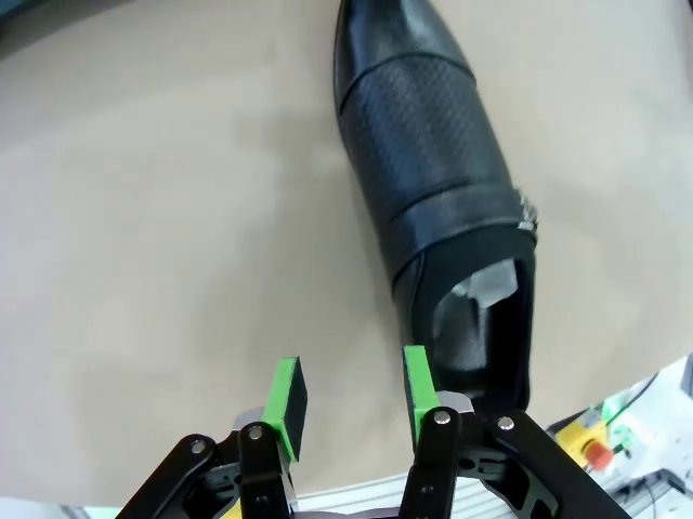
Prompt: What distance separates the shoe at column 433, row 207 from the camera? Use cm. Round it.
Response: Depth: 17 cm.

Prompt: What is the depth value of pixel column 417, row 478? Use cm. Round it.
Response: It's about 8 cm away.

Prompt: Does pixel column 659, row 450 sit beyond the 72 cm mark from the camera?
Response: no

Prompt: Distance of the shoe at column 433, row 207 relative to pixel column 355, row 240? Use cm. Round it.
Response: I'd say 9 cm.

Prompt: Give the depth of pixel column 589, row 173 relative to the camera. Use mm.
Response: Estimated at 269 mm.

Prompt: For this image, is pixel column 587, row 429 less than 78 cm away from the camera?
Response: yes

